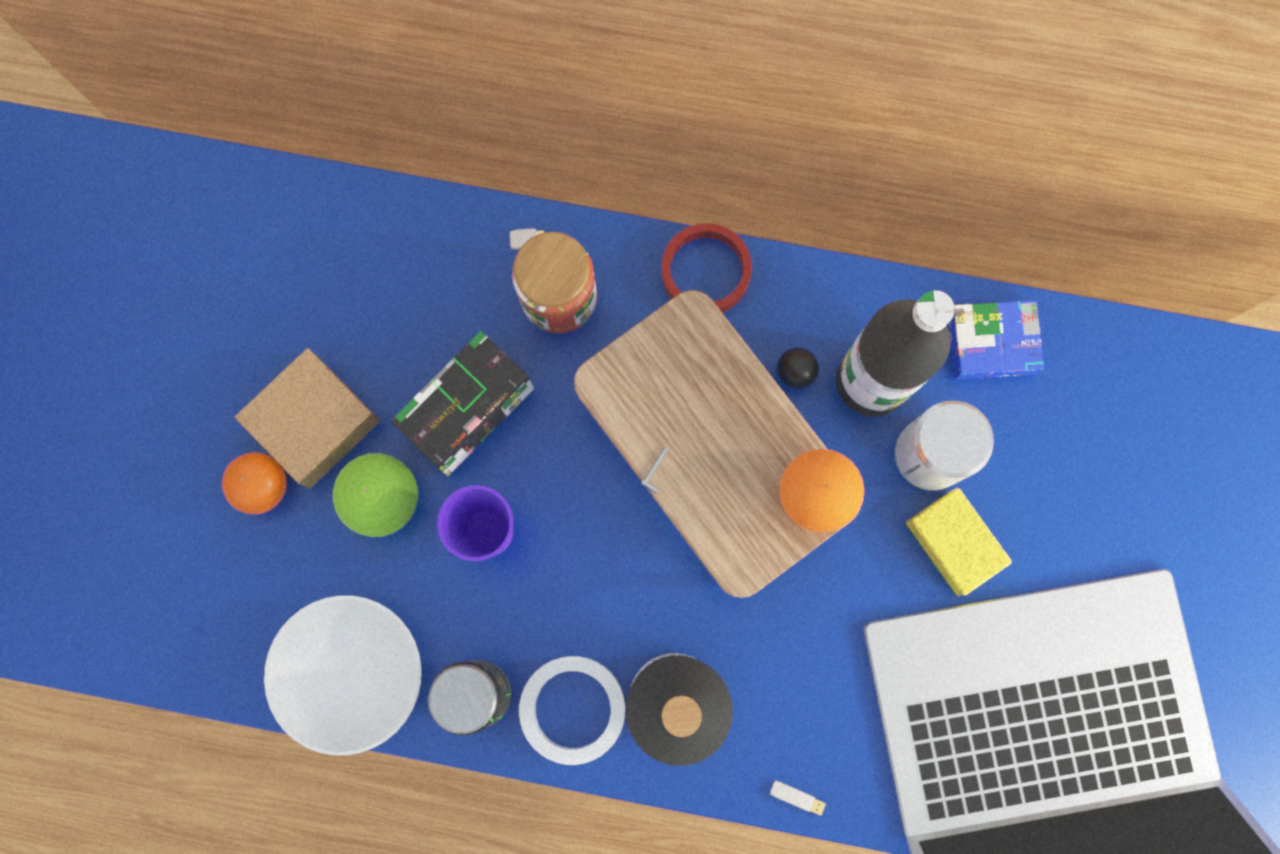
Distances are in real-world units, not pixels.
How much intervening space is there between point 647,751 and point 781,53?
2.281 feet

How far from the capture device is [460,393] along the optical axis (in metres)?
1.277

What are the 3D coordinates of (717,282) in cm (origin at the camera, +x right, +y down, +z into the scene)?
(8.1, -15.1, 137.0)

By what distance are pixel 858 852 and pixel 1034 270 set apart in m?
0.983

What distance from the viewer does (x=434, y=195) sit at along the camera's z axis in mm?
1388

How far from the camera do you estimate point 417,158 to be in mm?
1837

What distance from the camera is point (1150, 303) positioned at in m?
1.853

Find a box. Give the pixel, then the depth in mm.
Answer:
[307,419], 1302 mm

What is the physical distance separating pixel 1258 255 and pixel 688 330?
0.790 metres

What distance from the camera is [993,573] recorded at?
128.4 centimetres

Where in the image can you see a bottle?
(678, 709)

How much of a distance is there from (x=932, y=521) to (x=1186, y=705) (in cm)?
30.7

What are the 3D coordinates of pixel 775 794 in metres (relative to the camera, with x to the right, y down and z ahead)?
(0.133, 0.359, 1.281)

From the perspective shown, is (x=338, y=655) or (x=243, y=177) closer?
(x=338, y=655)

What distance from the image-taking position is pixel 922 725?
1285 millimetres

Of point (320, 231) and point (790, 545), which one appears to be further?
point (320, 231)

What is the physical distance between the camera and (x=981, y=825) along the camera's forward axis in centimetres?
126.8

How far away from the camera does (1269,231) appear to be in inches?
59.75
